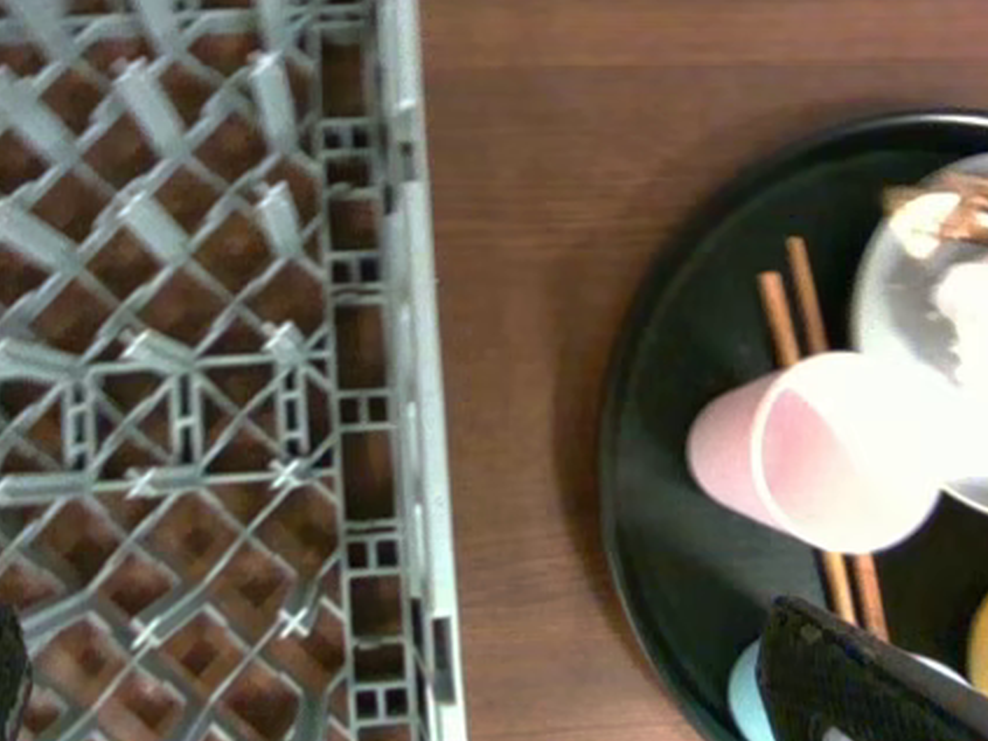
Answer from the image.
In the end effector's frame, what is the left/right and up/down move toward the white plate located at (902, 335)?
Shift 25.6cm right and 7.8cm down.
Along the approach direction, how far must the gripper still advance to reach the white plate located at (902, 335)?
Close to 28.2cm.
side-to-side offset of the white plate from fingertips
Just about 25.6cm right.
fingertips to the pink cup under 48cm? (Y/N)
Y
